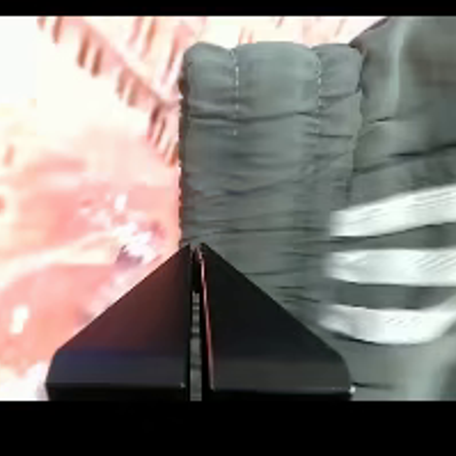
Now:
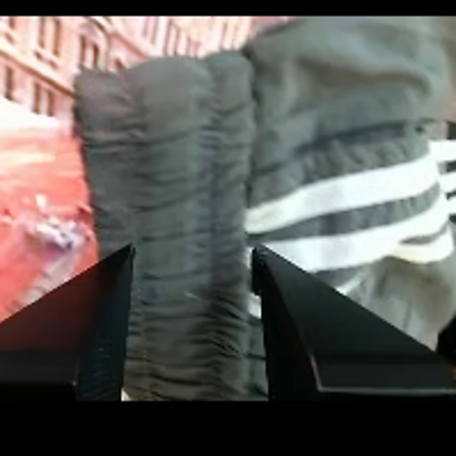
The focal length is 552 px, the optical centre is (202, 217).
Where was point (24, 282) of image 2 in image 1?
[93, 282]
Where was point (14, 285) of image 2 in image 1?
[84, 282]
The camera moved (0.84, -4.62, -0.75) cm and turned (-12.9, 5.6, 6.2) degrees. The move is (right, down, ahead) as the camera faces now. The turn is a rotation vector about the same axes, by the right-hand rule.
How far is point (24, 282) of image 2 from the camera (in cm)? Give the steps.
In image 1: (93, 282)
Lens distortion: small
Corrected for the turn = (93, 282) rotated by (12.9, -5.6, -6.2) degrees = (37, 172)
Parallax in y = 172 - 282 = -110 px
Pixels from centre = 172 - 217 = -45 px
Depth = (focal length * move down - pixels from centre * move ahead) / parallax = (552 * (-4.62) - (-45) * (-0.75)) / (-110) = (-2550.24 - 33.75) / (-110) = -2583.99 / (-110) = 23.5 cm
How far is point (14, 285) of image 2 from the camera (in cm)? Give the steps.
In image 1: (84, 282)
Lens distortion: small
Corrected for the turn = (84, 282) rotated by (12.9, -5.6, -6.2) degrees = (28, 173)
Parallax in y = 173 - 285 = -112 px
Pixels from centre = 173 - 217 = -44 px
Depth = (focal length * move down - pixels from centre * move ahead) / parallax = (552 * (-4.62) - (-44) * (-0.75)) / (-112) = (-2550.24 - 33) / (-112) = -2583.24 / (-112) = 23.1 cm
